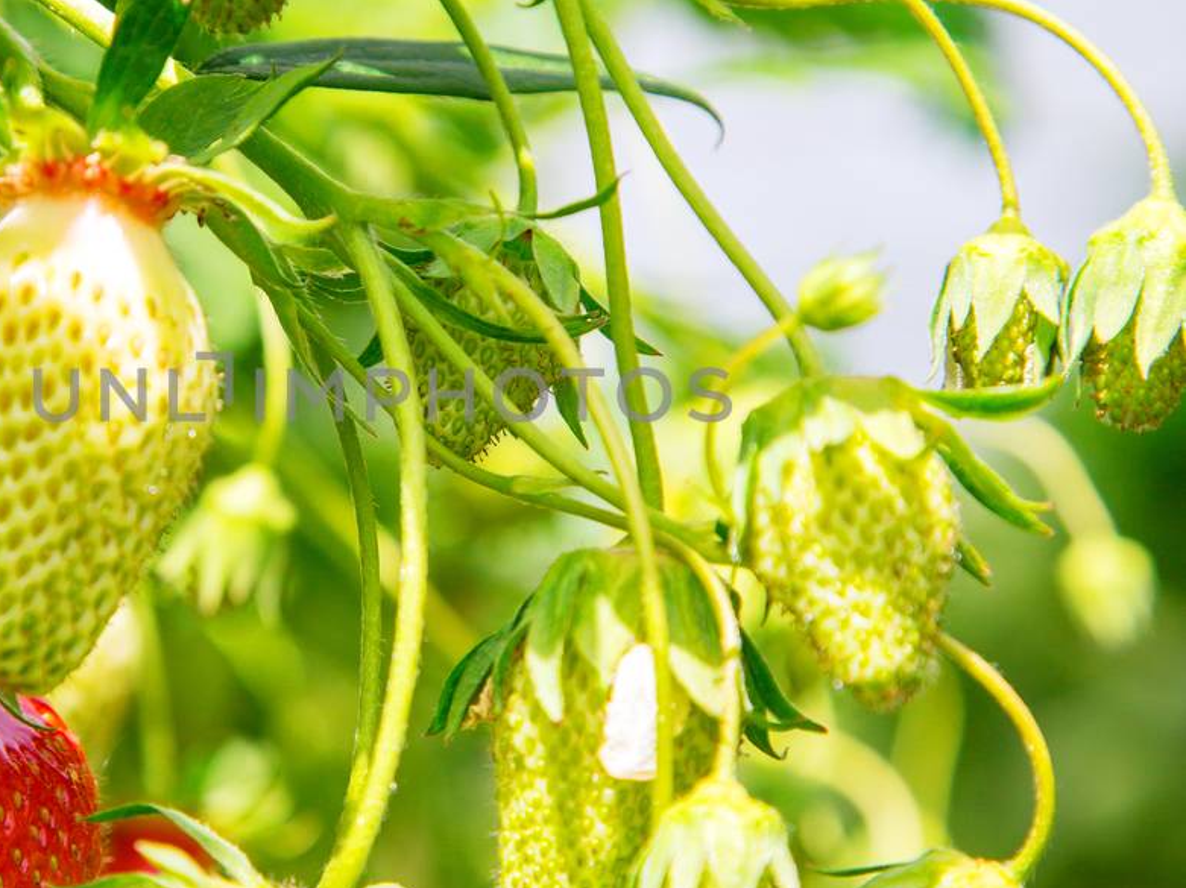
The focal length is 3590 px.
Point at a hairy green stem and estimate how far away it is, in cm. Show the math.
Pixel: (1028, 743)
Opposite edges: (946, 633), (1044, 852)
Span in the image = √((1044 - 946)² + (852 - 633)²) = 240 px
Real span ≈ 1.9 cm
Distance from the camera = focal length · real span / span in the image = 3590 · 1.9 / 240 = 28.4 cm
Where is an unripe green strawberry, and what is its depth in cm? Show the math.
Pixel: (50, 422)
Opposite edges: (6, 685), (93, 160)
Span in the image = √((93 - 6)² + (685 - 160)²) = 532 px
Real span ≈ 3.9 cm
Distance from the camera = focal length · real span / span in the image = 3590 · 3.9 / 532 = 26.3 cm
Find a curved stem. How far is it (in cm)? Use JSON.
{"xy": [404, 624], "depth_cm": 26.0}
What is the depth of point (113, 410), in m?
0.258
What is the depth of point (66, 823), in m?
0.312
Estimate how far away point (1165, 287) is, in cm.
29.4
